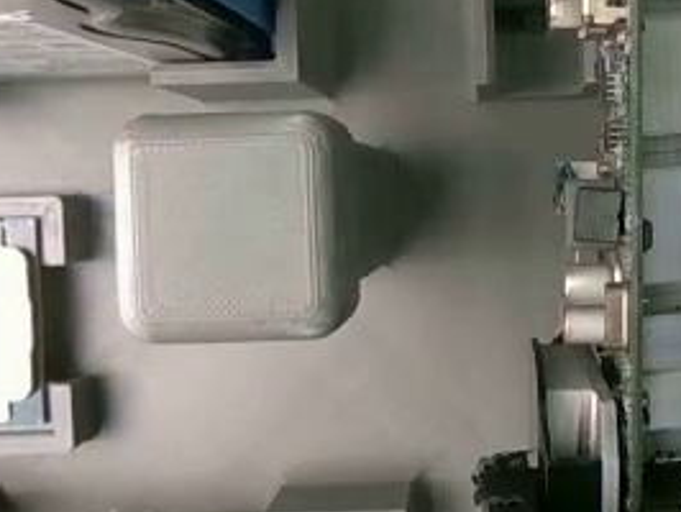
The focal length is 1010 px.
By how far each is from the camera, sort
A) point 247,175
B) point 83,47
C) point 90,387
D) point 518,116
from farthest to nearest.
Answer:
point 90,387, point 518,116, point 83,47, point 247,175

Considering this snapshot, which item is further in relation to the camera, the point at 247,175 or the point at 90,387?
the point at 90,387

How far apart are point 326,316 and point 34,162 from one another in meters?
0.173

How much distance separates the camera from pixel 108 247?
27.9cm

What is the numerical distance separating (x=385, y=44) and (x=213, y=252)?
14.7cm

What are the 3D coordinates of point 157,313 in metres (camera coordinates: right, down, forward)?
(-0.022, 0.007, 0.132)

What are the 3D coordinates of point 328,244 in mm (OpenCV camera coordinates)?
(-1, -2, 129)

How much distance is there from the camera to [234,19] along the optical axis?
211 mm

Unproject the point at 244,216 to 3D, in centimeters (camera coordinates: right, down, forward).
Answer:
(-1.1, -0.5, 12.9)

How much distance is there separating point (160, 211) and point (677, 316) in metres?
0.173

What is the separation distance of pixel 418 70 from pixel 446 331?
69mm

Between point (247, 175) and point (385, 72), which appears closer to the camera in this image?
point (247, 175)

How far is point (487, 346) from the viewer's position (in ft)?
0.868

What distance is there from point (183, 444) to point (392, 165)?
9.2 cm

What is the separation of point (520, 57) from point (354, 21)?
0.162ft

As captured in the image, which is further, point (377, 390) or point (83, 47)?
point (377, 390)

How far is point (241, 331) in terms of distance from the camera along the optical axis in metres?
0.130

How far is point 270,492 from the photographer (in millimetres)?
277

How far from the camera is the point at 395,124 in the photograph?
265 mm

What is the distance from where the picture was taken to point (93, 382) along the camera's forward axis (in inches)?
11.13

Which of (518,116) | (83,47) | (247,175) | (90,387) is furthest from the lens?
(90,387)

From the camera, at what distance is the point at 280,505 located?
26.1 cm

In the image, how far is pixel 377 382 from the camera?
270 mm
